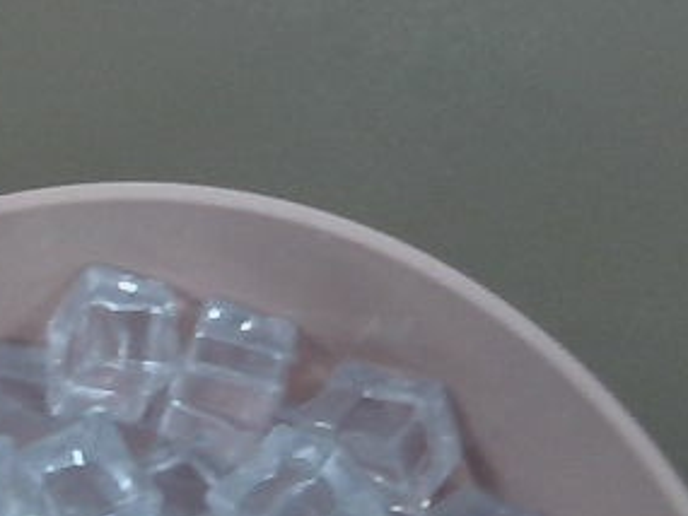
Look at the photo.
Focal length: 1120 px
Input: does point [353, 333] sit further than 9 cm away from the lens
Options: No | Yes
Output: Yes
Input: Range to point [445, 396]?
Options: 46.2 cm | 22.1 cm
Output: 22.1 cm
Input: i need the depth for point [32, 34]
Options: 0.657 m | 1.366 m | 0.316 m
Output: 0.316 m
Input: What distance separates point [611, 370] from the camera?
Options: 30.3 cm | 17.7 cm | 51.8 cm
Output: 30.3 cm
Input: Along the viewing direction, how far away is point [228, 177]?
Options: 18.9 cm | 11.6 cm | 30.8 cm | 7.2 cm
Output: 30.8 cm
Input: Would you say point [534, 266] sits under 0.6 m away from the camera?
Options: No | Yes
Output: Yes
